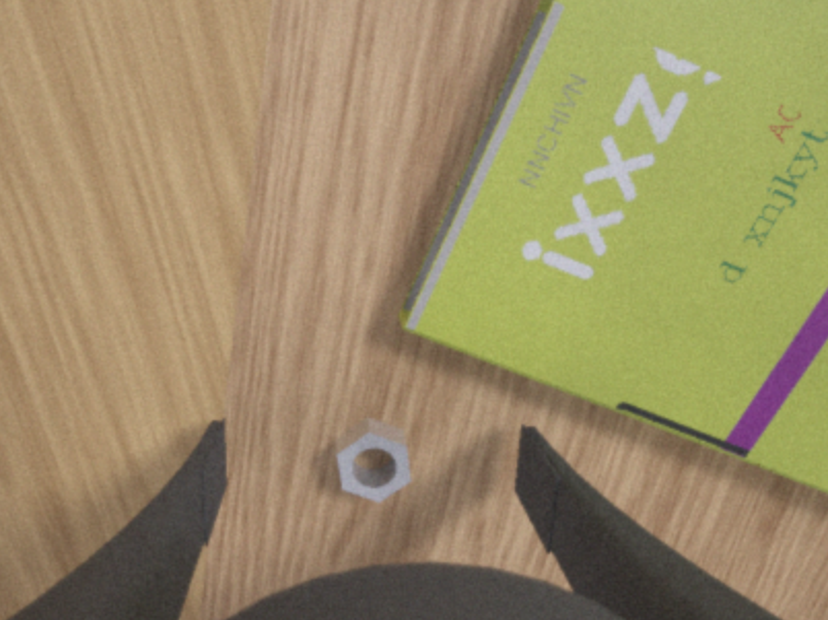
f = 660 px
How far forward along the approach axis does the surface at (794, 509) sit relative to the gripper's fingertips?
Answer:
7 mm
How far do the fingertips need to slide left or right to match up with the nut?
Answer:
2 mm right
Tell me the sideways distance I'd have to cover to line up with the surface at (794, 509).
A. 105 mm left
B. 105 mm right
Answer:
B. 105 mm right
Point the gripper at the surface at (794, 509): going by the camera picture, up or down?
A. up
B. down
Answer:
B. down
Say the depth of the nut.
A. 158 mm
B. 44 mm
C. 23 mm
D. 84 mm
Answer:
A. 158 mm
